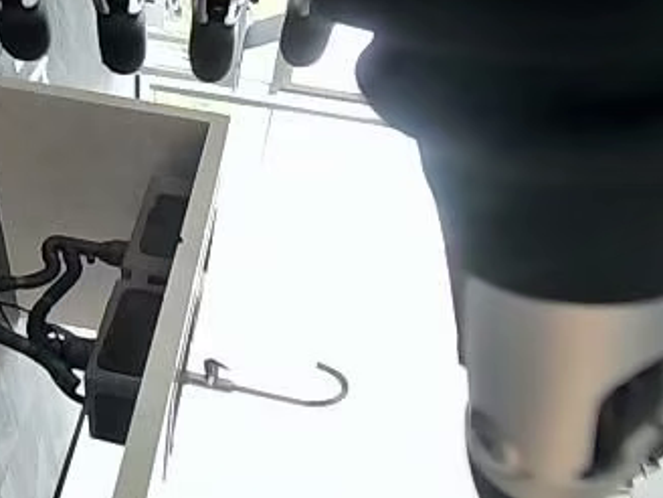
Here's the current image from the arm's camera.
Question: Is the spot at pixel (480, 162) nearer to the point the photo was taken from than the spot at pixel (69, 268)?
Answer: yep

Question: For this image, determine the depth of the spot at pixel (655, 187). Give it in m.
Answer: 0.062 m.

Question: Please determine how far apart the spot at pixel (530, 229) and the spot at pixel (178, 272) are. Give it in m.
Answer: That's roughly 1.249 m.

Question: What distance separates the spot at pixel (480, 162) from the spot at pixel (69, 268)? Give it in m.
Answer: About 1.610 m.

